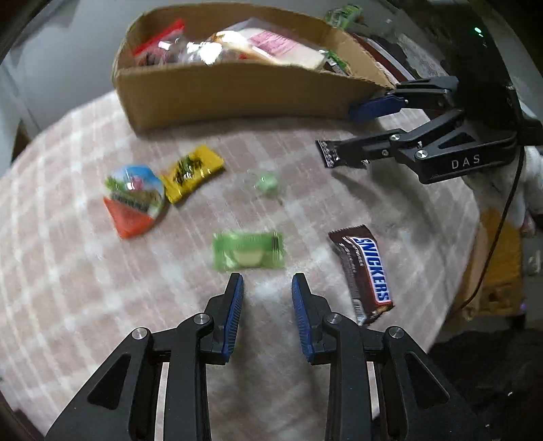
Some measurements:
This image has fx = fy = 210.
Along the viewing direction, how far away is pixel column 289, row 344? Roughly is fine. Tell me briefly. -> The distance from the camera to pixel column 289, row 344 is 118 mm.
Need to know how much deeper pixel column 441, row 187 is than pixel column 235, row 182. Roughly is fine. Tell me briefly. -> Measured from the camera, pixel column 441, row 187 sits behind pixel column 235, row 182 by 84 mm.
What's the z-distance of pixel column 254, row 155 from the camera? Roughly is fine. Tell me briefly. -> Pixel column 254, row 155 sits 144 mm from the camera.
